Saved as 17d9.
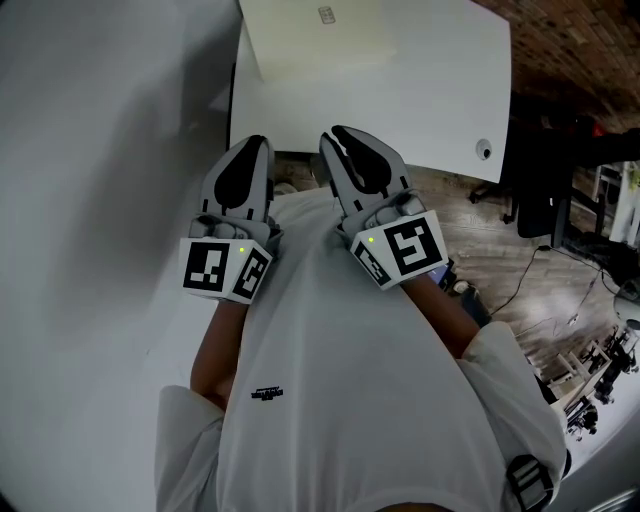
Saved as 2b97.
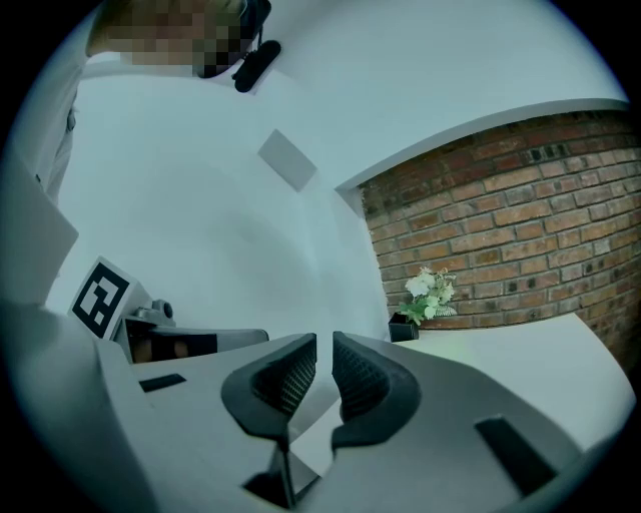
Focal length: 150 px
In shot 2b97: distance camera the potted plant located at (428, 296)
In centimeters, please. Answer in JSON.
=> {"answer_cm": 42.7}
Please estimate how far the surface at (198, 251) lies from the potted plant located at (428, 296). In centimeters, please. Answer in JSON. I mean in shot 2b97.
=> {"answer_cm": 71.7}
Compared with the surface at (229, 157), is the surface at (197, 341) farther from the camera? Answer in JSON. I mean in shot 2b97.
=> {"answer": false}
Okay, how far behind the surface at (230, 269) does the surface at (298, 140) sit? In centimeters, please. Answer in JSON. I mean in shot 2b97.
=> {"answer_cm": 11.7}
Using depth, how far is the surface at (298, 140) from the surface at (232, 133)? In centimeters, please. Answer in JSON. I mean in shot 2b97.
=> {"answer_cm": 29.1}
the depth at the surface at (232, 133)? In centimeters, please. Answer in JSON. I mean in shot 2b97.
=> {"answer_cm": 48.1}
